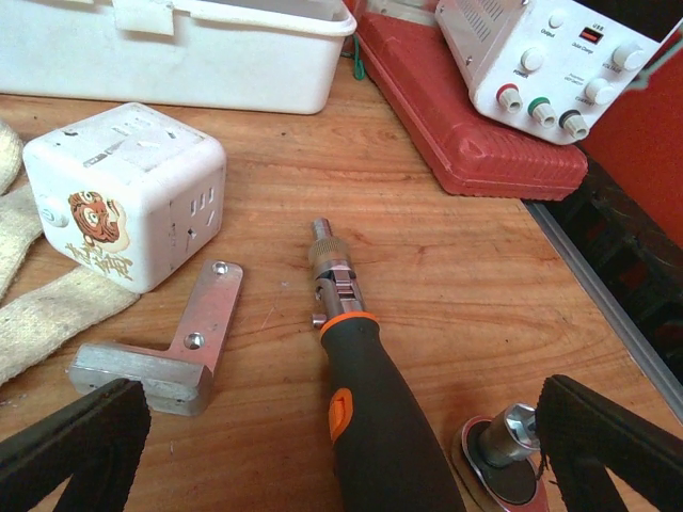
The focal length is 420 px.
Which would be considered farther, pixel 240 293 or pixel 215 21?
pixel 215 21

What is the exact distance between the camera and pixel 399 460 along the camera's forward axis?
5.14 inches

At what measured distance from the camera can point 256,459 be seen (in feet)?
0.501

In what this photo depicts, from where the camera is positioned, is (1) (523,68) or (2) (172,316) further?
(1) (523,68)

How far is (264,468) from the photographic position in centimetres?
15.1

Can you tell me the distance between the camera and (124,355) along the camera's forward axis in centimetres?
14.8

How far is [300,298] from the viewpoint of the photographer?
0.675 ft

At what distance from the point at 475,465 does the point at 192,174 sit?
15.9 cm

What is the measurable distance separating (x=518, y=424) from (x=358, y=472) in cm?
6.0

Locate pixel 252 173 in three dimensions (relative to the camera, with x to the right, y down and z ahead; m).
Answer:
(-0.054, -0.051, 0.262)

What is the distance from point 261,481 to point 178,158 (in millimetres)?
127

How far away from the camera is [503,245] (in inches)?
10.67

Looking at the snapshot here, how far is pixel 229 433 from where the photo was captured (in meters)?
0.156

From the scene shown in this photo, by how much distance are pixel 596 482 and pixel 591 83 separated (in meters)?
0.263

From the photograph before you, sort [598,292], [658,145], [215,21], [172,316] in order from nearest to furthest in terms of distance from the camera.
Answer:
[172,316] → [215,21] → [598,292] → [658,145]

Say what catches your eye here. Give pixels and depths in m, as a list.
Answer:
- red disc [511, 449]: 0.147 m
- white power cube [123, 192]: 0.147 m

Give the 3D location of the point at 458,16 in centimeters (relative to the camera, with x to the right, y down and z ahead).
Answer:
(10.0, -19.8, 34.3)

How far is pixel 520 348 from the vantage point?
8.50 inches
